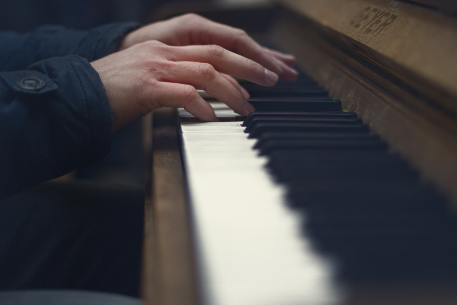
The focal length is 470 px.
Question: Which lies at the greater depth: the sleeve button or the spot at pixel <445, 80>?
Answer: sleeve button

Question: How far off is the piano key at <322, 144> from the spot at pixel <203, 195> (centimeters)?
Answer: 10

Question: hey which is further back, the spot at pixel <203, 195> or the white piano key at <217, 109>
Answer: white piano key at <217, 109>

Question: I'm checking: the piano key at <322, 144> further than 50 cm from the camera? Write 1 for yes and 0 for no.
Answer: 0

